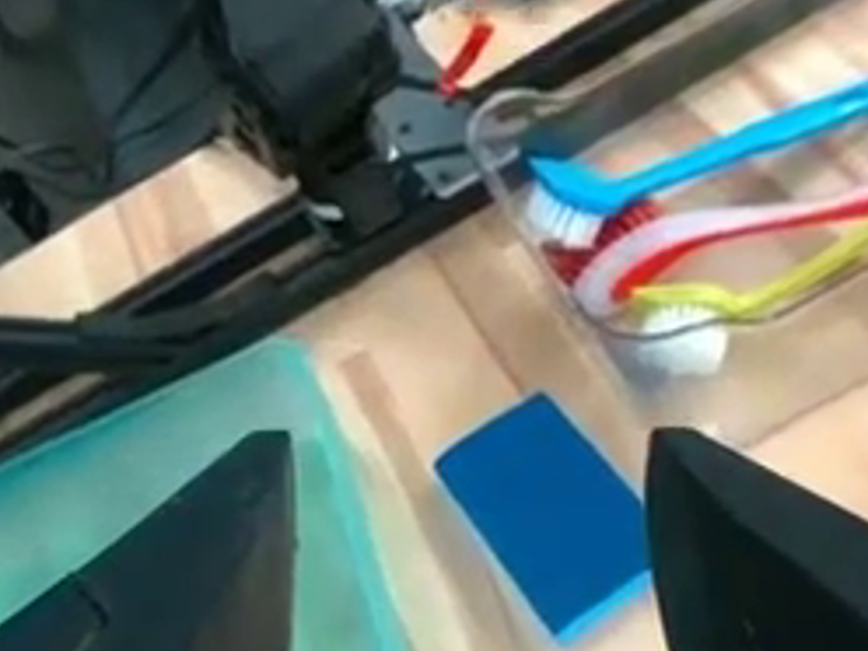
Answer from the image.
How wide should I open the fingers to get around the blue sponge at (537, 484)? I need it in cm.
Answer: 6.0
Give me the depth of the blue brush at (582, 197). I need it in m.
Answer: 0.533
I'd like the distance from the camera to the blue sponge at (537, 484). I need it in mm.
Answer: 497
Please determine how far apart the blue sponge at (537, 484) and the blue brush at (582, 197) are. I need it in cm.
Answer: 13.5
